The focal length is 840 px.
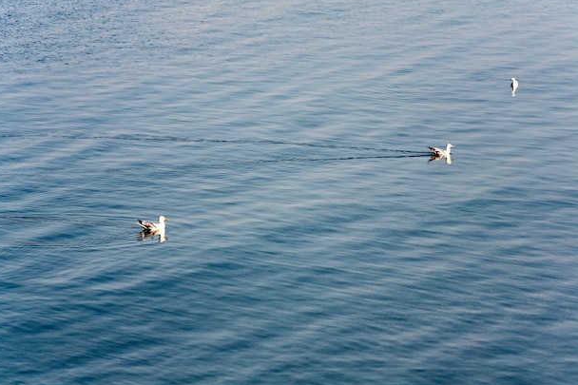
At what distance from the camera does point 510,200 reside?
223 feet

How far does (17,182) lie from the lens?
69.8 m

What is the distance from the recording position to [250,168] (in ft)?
241

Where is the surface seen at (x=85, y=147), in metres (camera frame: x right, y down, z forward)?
(-18.63, -4.08, 76.93)

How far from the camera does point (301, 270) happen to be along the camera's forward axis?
5638 centimetres

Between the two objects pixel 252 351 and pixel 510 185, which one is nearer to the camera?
pixel 252 351

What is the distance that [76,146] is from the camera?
77.2 m

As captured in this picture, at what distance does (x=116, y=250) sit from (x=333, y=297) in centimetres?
1606

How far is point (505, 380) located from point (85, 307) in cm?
2525

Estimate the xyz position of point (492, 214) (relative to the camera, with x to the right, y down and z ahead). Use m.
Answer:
(15.87, 1.70, 65.45)

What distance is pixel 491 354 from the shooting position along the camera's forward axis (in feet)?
155

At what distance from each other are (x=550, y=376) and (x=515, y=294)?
9.14 metres

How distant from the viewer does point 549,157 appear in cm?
7710

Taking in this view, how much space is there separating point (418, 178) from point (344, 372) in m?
30.3

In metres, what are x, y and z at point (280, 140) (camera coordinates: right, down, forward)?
(-0.75, -4.86, 78.24)

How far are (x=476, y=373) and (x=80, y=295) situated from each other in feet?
81.2

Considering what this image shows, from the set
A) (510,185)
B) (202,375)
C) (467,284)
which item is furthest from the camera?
(510,185)

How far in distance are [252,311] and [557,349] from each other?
1795cm

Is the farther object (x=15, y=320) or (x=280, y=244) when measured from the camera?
(x=280, y=244)

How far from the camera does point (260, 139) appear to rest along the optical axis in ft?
258

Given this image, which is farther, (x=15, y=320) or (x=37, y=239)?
(x=37, y=239)

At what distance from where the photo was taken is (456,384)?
44.5 meters

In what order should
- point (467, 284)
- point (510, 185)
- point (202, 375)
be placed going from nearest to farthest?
point (202, 375)
point (467, 284)
point (510, 185)
